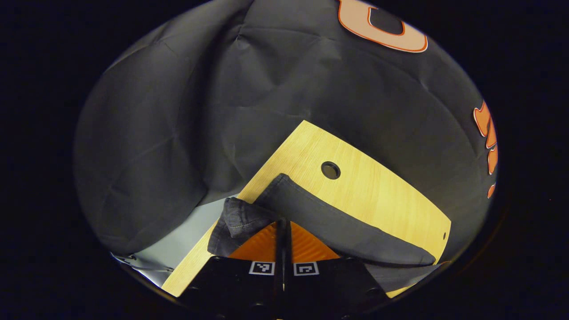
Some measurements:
Can you tell if the spot at pixel 294,267 is closer to the camera than the spot at pixel 173,234? Answer: Yes.
Is distance camera to the spot at pixel 190,178 smaller than 200 cm? Answer: Yes.
Report the depth value at the spot at pixel 289,240. Answer: Roughly 10.2 cm.
i need the depth for the spot at pixel 176,200 Answer: I'd say 62.4 cm.
Say the depth of the spot at pixel 215,207. Answer: Somewhere near 91.5 cm.
How long would a straight line from the spot at pixel 215,207 to the spot at pixel 173,234 be? Answer: About 45.8 cm apart.
